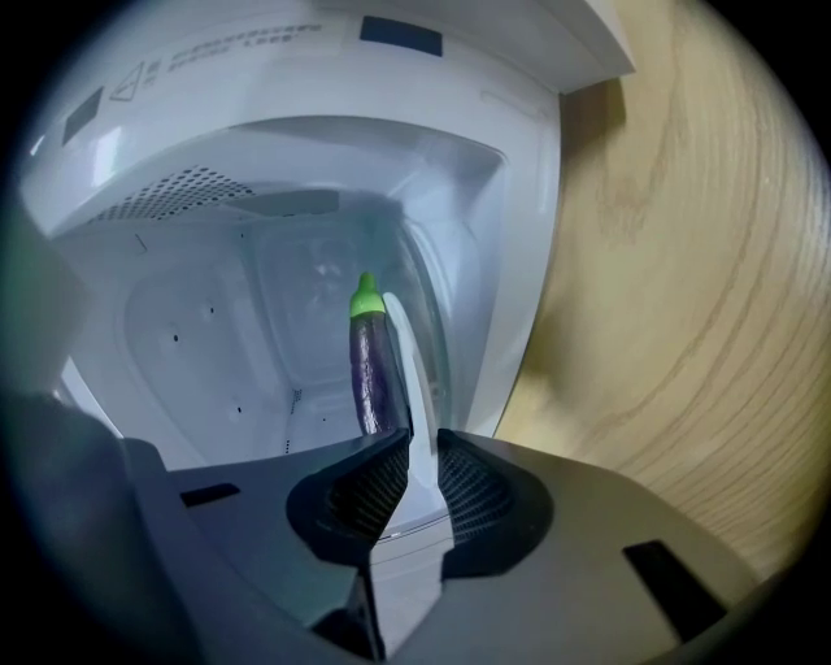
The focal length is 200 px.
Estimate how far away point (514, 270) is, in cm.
6.7
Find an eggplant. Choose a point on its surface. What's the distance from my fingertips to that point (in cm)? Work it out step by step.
Where the fingertips would meet: at (405, 424), depth ≈ 10.7 cm
Eggplant: at (377, 379), depth ≈ 13.2 cm
Forward = object depth − fingertip depth = 13.2 − 10.7 = 2.5 cm
Right of the fingertips ≈ -2.1 cm
Down from the fingertips ≈ -2.0 cm
Total distance = √(forward² + right² + down²) = √(2.5² + (-2.1)² + (-2.0)²) = 3.8 cm
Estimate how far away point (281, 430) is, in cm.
23.3
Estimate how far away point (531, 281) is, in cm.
7.2
